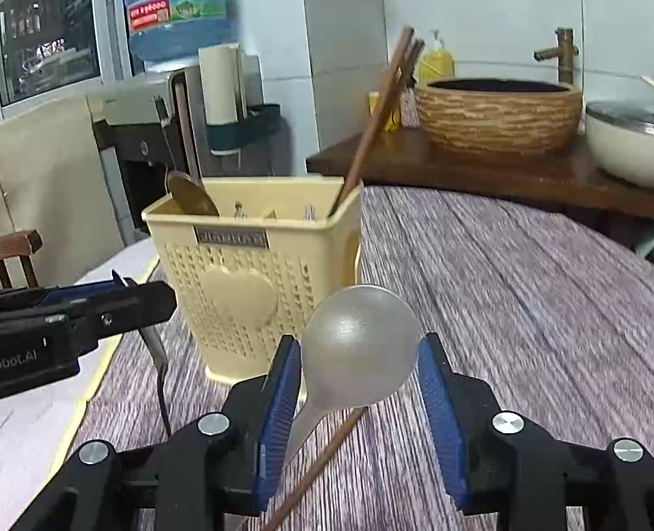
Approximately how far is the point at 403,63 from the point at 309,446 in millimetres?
260

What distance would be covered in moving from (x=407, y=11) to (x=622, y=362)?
1.114m

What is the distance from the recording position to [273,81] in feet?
3.054

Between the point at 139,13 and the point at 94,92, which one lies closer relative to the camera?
the point at 139,13

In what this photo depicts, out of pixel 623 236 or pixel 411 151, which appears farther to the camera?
pixel 411 151

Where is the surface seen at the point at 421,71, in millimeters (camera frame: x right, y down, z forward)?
(255, -532, 1021)

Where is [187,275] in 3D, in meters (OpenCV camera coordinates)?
(-0.097, 0.008, 0.275)

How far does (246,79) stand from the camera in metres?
0.910

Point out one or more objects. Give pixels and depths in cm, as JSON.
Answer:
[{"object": "round silver spoon", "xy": [357, 337], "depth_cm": 12.2}]

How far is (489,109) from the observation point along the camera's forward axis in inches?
26.25

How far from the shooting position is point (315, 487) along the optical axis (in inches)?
9.37

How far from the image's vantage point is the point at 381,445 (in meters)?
0.261

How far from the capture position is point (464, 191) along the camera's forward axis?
2.412 feet

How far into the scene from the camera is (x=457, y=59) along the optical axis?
3.347 feet

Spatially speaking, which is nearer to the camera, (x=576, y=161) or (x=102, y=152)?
(x=576, y=161)

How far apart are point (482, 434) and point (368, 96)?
1125 mm

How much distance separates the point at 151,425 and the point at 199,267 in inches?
5.57

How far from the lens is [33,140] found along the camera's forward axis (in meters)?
0.781
